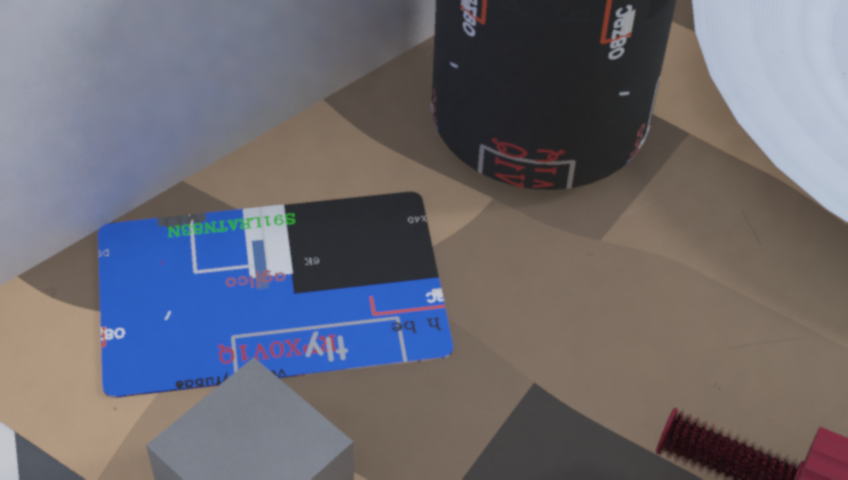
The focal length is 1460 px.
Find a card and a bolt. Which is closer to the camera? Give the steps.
Card: at (268, 293), depth ≈ 37.2 cm
Bolt: at (748, 461), depth ≈ 32.6 cm
Depths: 32.6 < 37.2
Closer to the camera: bolt
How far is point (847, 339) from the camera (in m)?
0.369
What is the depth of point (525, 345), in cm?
36.5
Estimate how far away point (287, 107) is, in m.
0.407
